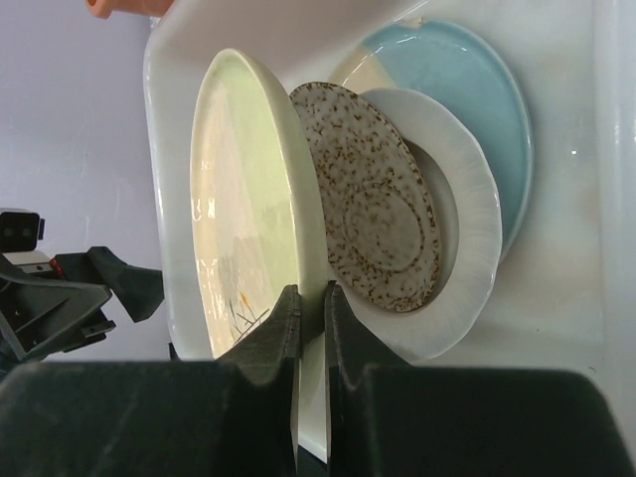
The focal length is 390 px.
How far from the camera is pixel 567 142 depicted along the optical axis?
0.21 m

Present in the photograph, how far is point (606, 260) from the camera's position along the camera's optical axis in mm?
167

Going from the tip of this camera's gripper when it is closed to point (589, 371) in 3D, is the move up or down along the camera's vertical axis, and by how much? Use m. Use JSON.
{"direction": "down", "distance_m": 0.052}

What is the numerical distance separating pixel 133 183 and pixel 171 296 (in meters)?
0.48

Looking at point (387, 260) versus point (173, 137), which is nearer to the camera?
point (387, 260)

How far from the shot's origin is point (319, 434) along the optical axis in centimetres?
21.7

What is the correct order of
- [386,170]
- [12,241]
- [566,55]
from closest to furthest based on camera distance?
[566,55] < [386,170] < [12,241]

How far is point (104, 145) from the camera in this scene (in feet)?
2.50

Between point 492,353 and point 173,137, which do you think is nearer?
point 492,353

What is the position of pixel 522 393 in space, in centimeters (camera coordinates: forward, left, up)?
(3.3, -1.7, -1.3)

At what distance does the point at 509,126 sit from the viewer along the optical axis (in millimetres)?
229

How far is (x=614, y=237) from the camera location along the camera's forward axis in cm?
16.1

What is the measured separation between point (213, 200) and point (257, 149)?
3.93 inches

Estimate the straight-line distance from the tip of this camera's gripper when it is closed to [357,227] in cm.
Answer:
15.4

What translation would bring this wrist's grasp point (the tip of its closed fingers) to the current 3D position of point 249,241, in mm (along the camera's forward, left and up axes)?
(73, 38, 20)

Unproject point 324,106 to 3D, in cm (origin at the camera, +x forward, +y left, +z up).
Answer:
(27.3, -0.4, 9.5)

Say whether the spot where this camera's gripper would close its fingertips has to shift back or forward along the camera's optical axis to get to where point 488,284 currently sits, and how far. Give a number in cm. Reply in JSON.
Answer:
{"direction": "forward", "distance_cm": 6.1}

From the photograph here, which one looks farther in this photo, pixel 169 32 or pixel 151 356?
pixel 151 356

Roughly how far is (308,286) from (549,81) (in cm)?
18.7

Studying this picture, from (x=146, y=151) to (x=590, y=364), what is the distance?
0.82m

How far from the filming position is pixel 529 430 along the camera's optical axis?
3.1 cm

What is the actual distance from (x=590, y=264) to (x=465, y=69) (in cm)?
13.6

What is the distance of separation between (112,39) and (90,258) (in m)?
0.54

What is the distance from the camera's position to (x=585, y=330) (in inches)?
8.43

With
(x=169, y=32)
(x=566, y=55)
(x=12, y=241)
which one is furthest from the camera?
(x=12, y=241)

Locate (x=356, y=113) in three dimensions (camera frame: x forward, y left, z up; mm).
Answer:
(257, -25, 85)

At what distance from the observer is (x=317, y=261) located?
131mm
